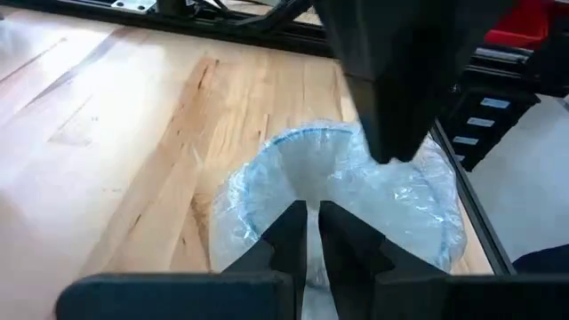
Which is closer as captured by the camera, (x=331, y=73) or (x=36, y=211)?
(x=36, y=211)

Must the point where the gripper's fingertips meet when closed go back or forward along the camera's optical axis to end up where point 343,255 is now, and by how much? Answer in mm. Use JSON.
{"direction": "back", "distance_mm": 34}

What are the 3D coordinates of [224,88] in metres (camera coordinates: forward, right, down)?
(0.358, -0.078, -0.094)

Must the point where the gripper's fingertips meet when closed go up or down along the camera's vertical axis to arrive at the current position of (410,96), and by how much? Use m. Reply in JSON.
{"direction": "up", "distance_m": 0.042}

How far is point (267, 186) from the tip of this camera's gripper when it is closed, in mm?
37

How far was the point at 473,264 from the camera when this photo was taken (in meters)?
0.238

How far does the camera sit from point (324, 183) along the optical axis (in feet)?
0.487

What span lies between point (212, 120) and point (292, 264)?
0.275 meters

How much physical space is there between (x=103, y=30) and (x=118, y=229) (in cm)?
34.2

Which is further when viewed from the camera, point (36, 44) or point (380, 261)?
point (36, 44)

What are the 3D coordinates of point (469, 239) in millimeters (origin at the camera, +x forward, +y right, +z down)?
(255, 163, 68)

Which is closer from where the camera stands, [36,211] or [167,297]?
[167,297]

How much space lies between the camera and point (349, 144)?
0.487 feet

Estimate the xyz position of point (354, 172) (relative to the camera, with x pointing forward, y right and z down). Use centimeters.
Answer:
(14.8, 3.4, 0.4)

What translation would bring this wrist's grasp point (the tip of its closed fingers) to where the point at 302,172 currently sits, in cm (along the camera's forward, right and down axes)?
(3.7, -0.2, -1.5)

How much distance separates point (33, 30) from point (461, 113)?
2.234 ft

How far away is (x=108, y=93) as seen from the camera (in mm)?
318

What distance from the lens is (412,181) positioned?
142mm

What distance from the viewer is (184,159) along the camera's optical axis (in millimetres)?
270

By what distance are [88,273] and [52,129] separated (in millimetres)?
161

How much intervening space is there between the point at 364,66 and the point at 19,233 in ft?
0.832

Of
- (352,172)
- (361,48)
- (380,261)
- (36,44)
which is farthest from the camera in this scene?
(36,44)

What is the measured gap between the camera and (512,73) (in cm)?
49.4

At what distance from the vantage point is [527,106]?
50.2 cm

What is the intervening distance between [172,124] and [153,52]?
0.503 ft

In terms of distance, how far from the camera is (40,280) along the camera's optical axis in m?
0.184

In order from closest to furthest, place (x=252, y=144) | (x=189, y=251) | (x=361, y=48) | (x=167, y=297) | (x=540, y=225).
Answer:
(x=167, y=297) < (x=361, y=48) < (x=189, y=251) < (x=252, y=144) < (x=540, y=225)
